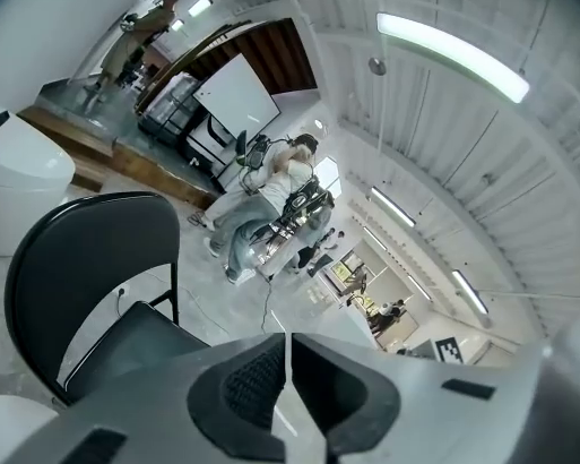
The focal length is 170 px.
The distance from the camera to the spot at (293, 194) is 166.8 cm.
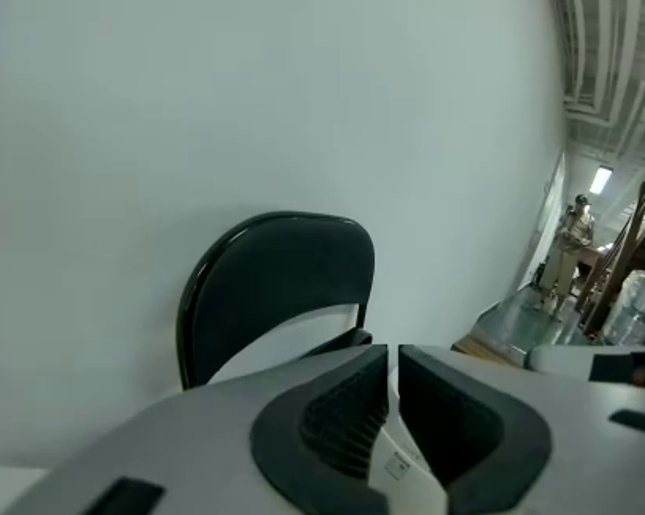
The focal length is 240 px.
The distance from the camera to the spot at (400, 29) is 34.5 cm.
